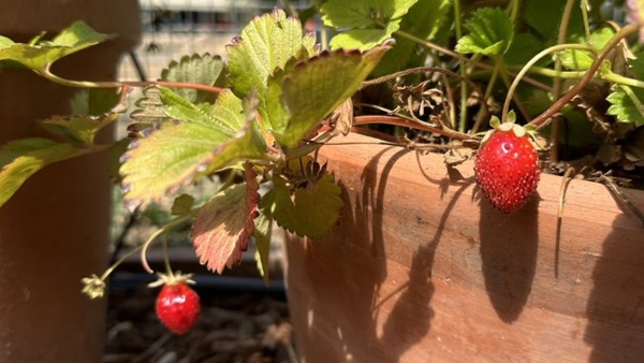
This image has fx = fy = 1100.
<question>How long do you think the small red strawberry located at (507, 167) is?</question>
<answer>2.5 cm.</answer>
<question>Any idea how wide the small red strawberry located at (507, 167) is?</question>
<answer>1.8 cm.</answer>
<question>How far off is the small red strawberry located at (507, 167) from whoever took this picture?</question>
<answer>30.8 cm.</answer>
